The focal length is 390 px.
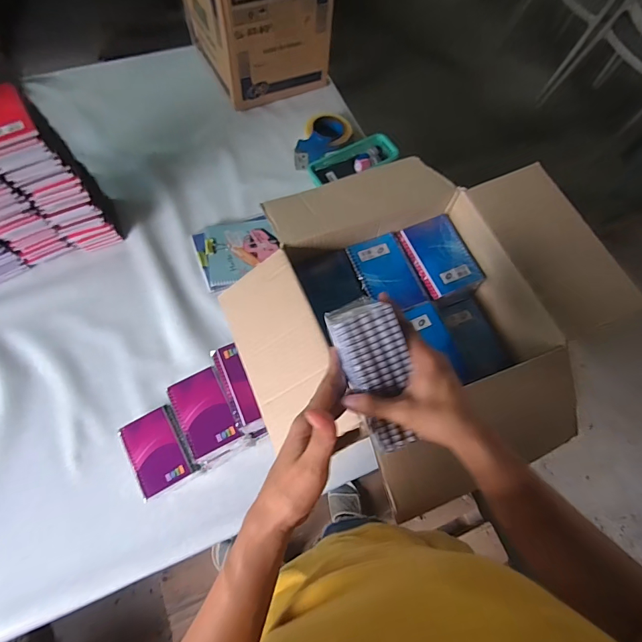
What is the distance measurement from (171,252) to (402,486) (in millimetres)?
717

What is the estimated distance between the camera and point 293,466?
0.30 m

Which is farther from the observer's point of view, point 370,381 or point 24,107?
point 24,107

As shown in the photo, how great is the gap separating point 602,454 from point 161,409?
1.98 m

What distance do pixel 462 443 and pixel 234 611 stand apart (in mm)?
219

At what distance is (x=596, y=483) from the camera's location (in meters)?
1.76

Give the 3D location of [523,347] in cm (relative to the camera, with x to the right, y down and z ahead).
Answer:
(31.2, 4.1, 60.4)

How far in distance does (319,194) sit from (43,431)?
0.69m

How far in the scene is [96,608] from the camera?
1.41 metres

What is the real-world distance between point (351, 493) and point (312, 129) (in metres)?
1.13

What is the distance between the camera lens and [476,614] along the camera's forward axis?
0.631ft

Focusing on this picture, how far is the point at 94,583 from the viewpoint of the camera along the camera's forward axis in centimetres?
65.0

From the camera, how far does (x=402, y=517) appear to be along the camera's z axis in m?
0.49

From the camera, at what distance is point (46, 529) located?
0.69m

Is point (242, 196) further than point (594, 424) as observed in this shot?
No

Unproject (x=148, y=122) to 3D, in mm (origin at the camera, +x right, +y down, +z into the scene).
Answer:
(-471, -540, 1066)

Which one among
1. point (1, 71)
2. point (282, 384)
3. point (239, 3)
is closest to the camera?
point (282, 384)

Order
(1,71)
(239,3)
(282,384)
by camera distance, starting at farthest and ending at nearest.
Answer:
(1,71) → (239,3) → (282,384)

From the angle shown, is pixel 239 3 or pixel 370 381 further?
pixel 239 3

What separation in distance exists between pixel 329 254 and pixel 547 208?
0.35 meters

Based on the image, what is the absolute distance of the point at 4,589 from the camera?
64.6cm

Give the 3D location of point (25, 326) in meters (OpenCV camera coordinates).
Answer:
(-0.625, 0.012, 0.826)

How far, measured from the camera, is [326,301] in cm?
61.1
